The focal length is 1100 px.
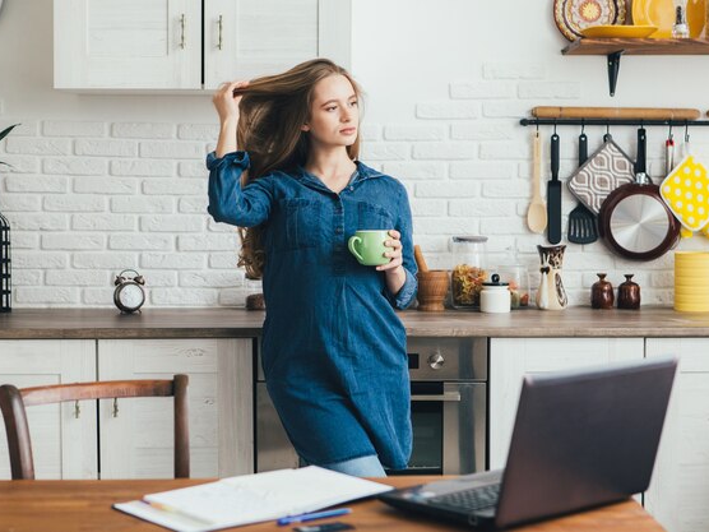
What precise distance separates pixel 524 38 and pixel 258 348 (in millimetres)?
1660

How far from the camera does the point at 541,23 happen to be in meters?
4.26

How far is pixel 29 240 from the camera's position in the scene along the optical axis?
421 cm

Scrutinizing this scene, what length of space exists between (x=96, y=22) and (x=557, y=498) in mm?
2763

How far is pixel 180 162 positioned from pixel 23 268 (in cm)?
73

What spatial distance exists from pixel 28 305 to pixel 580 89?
7.52 feet

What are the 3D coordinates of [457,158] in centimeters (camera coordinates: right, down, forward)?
(40, -42, 426)

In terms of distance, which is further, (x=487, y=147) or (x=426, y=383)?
(x=487, y=147)

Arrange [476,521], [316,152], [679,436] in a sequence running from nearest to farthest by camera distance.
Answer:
[476,521], [316,152], [679,436]

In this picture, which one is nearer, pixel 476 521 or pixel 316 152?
pixel 476 521

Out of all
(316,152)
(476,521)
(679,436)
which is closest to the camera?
(476,521)

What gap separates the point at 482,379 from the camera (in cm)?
359

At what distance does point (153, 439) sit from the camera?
3583 millimetres

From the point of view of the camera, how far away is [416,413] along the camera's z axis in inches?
143

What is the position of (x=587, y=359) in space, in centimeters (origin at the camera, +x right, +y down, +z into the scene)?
(76, 30, 359)

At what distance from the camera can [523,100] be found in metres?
4.25

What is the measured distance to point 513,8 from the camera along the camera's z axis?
14.0 feet

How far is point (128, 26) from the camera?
3791 millimetres

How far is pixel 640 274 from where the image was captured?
14.1ft

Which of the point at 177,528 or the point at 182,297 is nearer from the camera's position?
the point at 177,528

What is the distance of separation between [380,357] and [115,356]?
1.02 meters

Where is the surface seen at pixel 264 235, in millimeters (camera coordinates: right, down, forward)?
(-256, -87, 3115)

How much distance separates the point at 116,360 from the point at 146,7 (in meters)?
1.23
